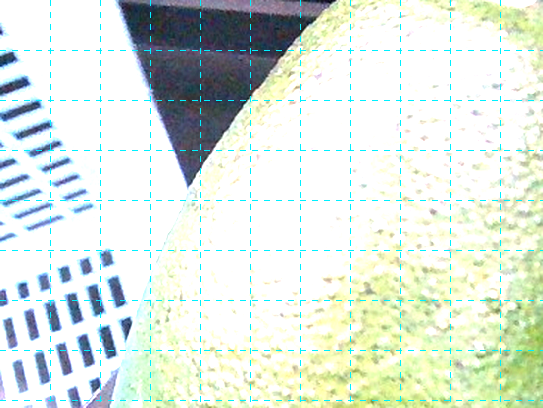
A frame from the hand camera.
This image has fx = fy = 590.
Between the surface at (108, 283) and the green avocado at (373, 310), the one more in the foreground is the green avocado at (373, 310).
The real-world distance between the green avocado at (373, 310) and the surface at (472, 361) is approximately 1.1 centimeters.
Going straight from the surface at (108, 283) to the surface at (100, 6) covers 19.0 centimeters.
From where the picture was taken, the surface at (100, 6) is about 19.8 centimeters away.
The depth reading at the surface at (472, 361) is 5.6 centimeters.
